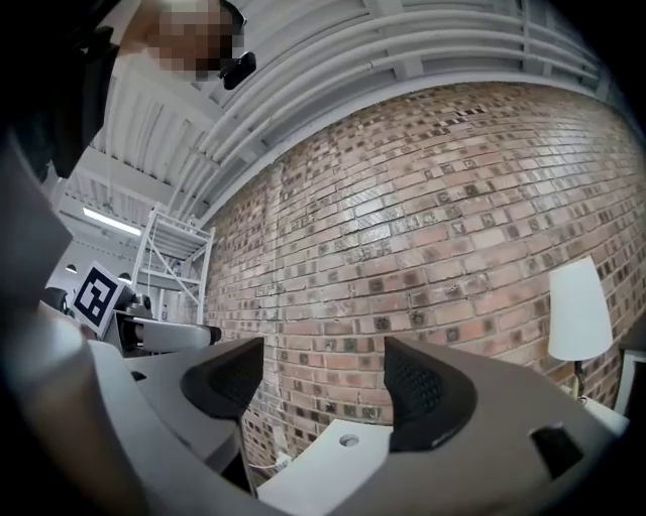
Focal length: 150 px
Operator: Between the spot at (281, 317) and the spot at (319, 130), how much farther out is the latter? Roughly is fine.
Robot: 31 cm
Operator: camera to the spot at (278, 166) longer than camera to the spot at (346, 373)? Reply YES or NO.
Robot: YES
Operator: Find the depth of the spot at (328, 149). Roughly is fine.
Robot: 82 cm
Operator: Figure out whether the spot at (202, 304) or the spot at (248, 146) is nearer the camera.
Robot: the spot at (202, 304)
